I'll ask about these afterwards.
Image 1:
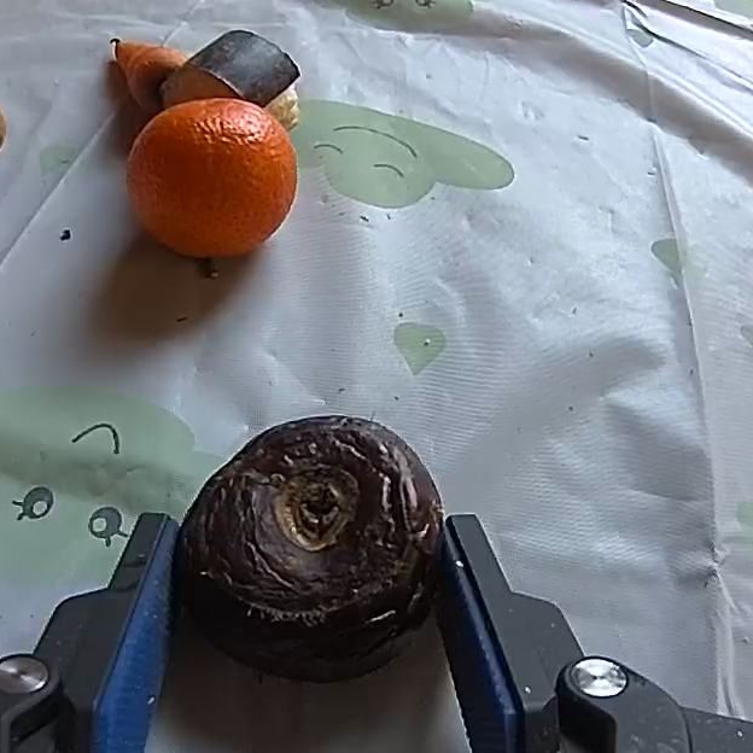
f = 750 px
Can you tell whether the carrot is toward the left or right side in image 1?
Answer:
left
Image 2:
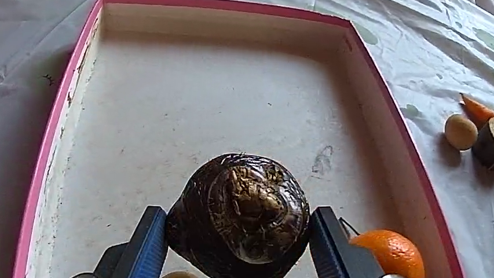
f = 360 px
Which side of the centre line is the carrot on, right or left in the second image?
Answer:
right
